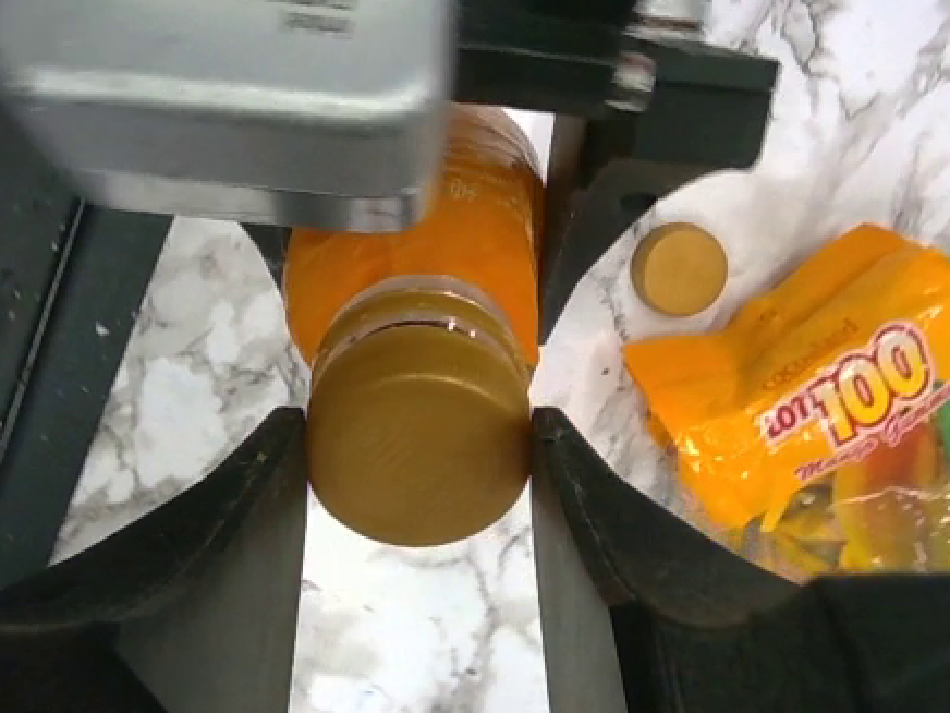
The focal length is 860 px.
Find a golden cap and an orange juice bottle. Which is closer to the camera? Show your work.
Golden cap: pixel (680, 260), depth ≈ 36.5 cm
Orange juice bottle: pixel (415, 321), depth ≈ 14.7 cm
Depths: 14.7 < 36.5
Answer: orange juice bottle
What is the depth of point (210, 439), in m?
0.370
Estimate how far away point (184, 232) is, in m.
0.351
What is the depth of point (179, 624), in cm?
7.1
